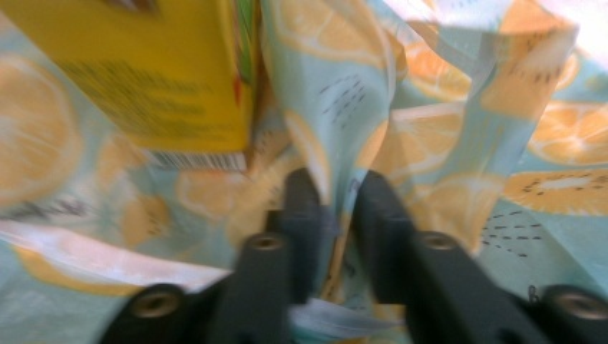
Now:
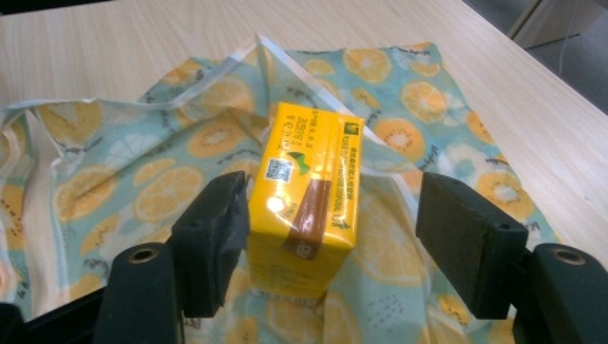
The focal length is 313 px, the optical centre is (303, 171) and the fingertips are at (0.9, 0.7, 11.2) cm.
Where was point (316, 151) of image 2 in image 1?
out of view
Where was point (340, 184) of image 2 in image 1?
out of view
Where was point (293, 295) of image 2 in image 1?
[202, 150]
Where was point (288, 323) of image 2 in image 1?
[207, 195]
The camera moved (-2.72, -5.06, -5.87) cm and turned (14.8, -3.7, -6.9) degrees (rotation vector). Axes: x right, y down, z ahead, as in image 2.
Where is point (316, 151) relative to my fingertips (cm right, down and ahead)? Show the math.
Match in image 1: out of view, so can't triangulate
Depth by eye ≈ 13.0 cm
Right of the camera = (x - centre x) × depth / focal length = (316 - 303) × 13.0 / 313 = 0.5 cm
Down from the camera = (y - centre y) × depth / focal length = (151 - 171) × 13.0 / 313 = -0.8 cm
Offset = (right, down, depth) - fingertips = (0.5, -0.8, 13.0) - (0.9, 0.7, 11.2) = (-0.4, -1.5, 1.8) cm
Between the fingers? no
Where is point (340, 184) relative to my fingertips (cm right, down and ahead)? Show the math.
Match in image 1: out of view, so can't triangulate
Depth by eye ≈ 12.3 cm
Right of the camera = (x - centre x) × depth / focal length = (340 - 303) × 12.3 / 313 = 1.5 cm
Down from the camera = (y - centre y) × depth / focal length = (184 - 171) × 12.3 / 313 = 0.5 cm
Offset = (right, down, depth) - fingertips = (1.5, 0.5, 12.3) - (0.9, 0.7, 11.2) = (0.6, -0.2, 1.1) cm
Between the fingers? maybe
